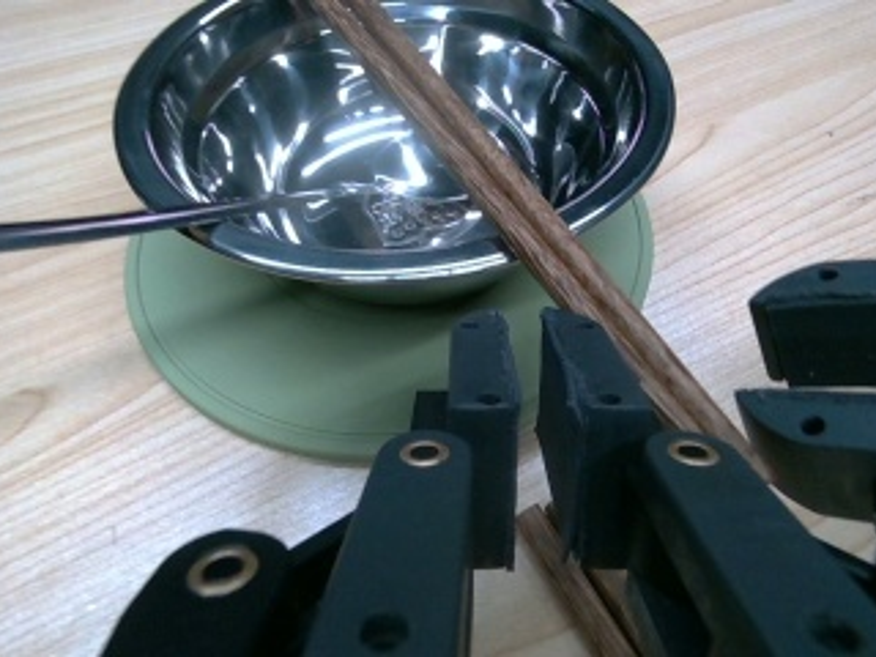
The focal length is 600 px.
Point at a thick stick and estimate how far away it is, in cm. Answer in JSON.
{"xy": [540, 239], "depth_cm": 10.3}
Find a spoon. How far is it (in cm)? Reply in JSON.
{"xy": [403, 214], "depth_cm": 18.0}
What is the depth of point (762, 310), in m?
0.10
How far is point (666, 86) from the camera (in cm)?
14.7
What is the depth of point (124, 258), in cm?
18.3
